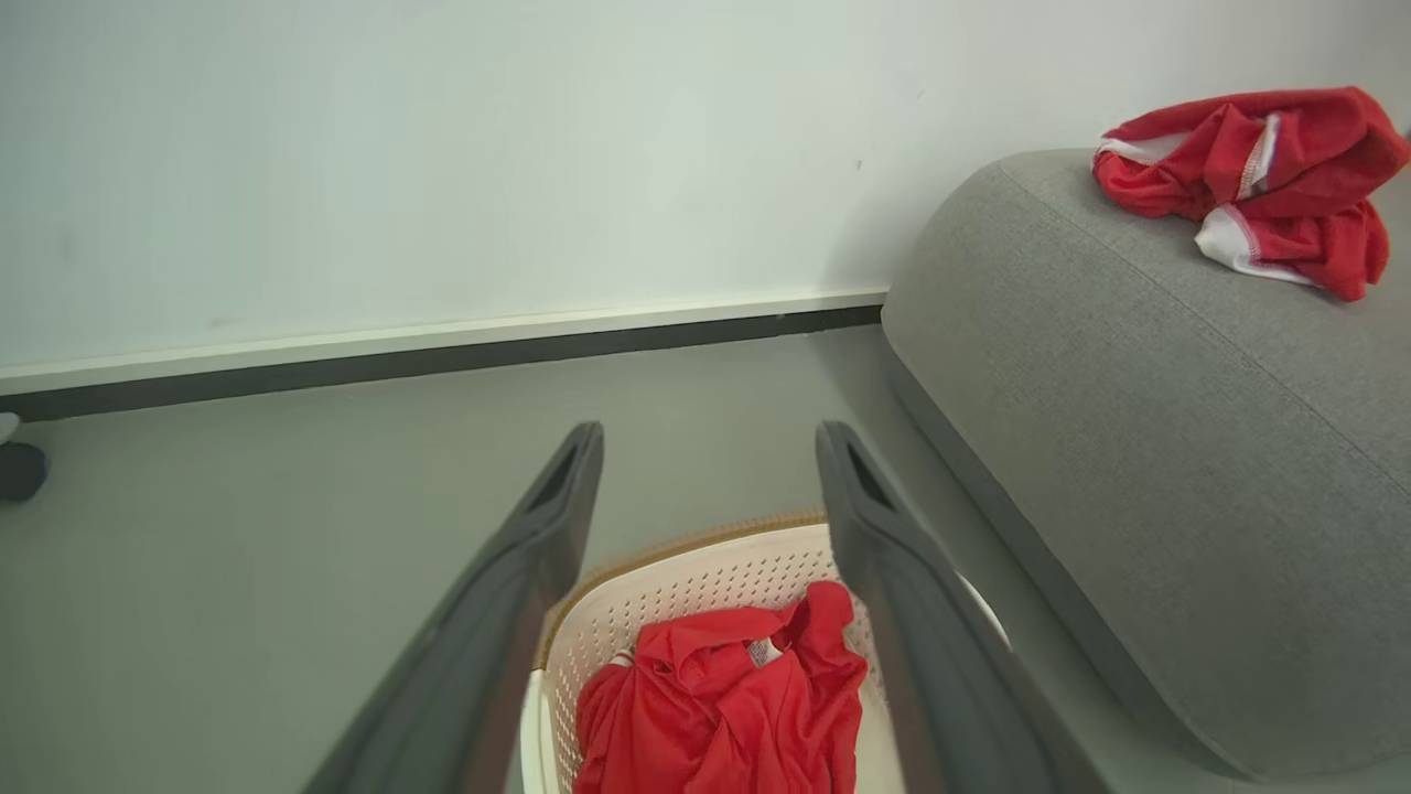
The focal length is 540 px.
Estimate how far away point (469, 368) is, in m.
0.659
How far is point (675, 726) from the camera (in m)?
0.385
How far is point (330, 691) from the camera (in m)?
0.415
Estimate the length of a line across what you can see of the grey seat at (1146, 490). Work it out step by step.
True span ~ 42.2 cm
Opposite edges: (1146, 218), (1146, 725)
Span in the image = 725 - 218 = 507 px
